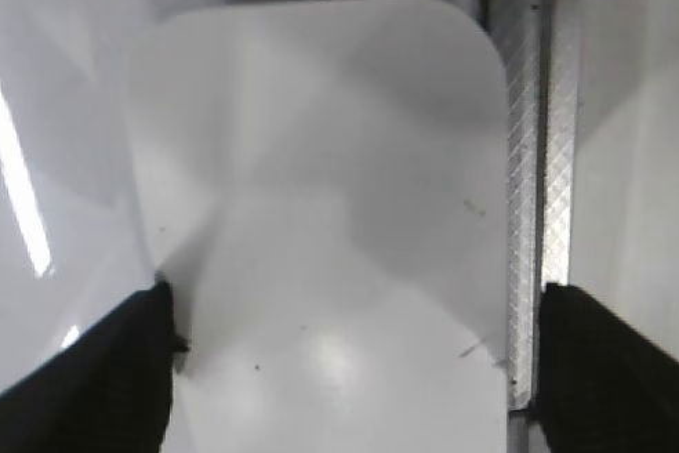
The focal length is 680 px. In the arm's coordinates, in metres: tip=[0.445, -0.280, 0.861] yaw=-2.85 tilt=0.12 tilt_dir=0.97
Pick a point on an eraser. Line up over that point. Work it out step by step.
Eraser: pixel (326, 228)
Spot straight below the gripper: (352, 309)
Gap right in the image ~ -0.005 m
Gap up in the image ~ 0.015 m
Image right, in the arm's axes = (cos(yaw), sin(yaw)) = (cos(-2.85), sin(-2.85)) = (-0.958, -0.287)
Image up, in the arm's axes = (-sin(yaw), cos(yaw)) = (0.287, -0.958)
Move = gap right * image right + gap up * image up = -0.005 * (-0.958, -0.287) + 0.015 * (0.287, -0.958) = (0.009, -0.013) m
New position = tip + move = (0.445, -0.280) + (0.009, -0.013) = (0.454, -0.293) m
Distance to move = sqrt(0.009**2 + (-0.013)**2) = 0.016 m
Lined up before the move (within 0.02 m)? 0.016 < 0.02, so yes
